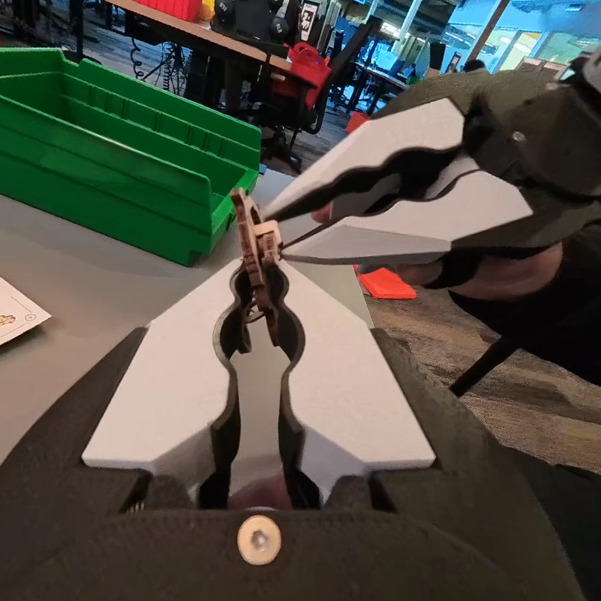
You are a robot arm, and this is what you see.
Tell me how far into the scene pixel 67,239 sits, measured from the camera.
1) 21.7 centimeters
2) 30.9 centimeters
2) 30.9 centimeters

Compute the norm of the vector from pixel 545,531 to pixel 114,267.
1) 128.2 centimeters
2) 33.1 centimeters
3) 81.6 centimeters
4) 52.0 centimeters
2) 33.1 centimeters

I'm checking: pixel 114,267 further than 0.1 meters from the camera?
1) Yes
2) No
1) Yes

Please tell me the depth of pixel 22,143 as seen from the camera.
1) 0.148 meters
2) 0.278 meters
2) 0.278 meters

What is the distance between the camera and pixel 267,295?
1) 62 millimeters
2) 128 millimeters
2) 128 millimeters

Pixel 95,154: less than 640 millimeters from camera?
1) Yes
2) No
1) Yes

